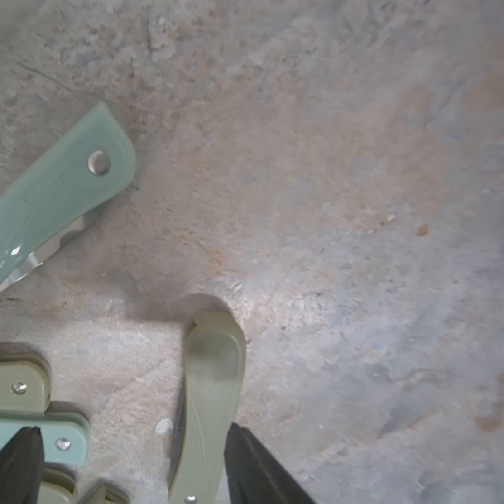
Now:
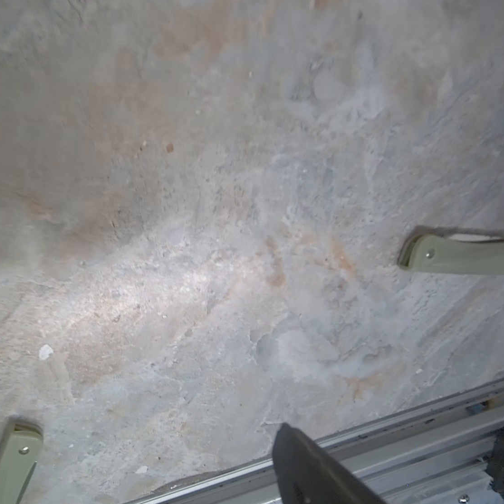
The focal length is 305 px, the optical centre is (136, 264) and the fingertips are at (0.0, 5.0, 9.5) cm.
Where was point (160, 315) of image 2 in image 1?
[317, 424]
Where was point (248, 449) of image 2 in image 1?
out of view
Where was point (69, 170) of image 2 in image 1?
[275, 230]
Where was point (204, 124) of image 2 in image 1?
[486, 209]
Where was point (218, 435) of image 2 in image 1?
out of view
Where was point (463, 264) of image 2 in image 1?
out of view
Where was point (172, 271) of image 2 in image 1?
[355, 379]
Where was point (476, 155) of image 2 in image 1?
out of view
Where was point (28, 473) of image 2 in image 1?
out of view
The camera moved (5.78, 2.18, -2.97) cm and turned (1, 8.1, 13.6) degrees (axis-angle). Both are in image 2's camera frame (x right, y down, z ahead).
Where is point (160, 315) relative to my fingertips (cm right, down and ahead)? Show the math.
Same point in image 1: (317, 424)
Lens distortion: small
Corrected for the turn = (317, 424) rotated by (-1, -8.1, -13.6) degrees = (294, 379)
Shift in x = 294 - 160 = 134 px
Pixels from centre = 294 - 136 = 158 px
Depth = (focal length · move right - pixels from centre · move ahead) / shift = (305 · 5.78 - 158 · (-2.97)) / 134 = (1762.9 - (-469.26)) / 134 = 2232.16 / 134 = 16.7 cm
Right of the camera ≈ 1.3 cm
Down from the camera ≈ 2.6 cm
Offset = (right, down, depth) - fingertips = (1.3, 2.6, 16.7) - (0.0, 5.0, 9.5) = (1.3, -2.4, 7.2) cm
Between the fingers? no
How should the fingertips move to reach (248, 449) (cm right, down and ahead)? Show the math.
Same point in image 1: out of view, so can't triangulate
Estimated depth ≈ 22.0 cm
Right of the camera ≈ 8.1 cm
Down from the camera ≈ 12.5 cm
Offset = (right, down, depth) - fingertips = (8.1, 12.5, 22.0) - (0.0, 5.0, 9.5) = (8.1, 7.5, 12.5) cm
Between the fingers? no
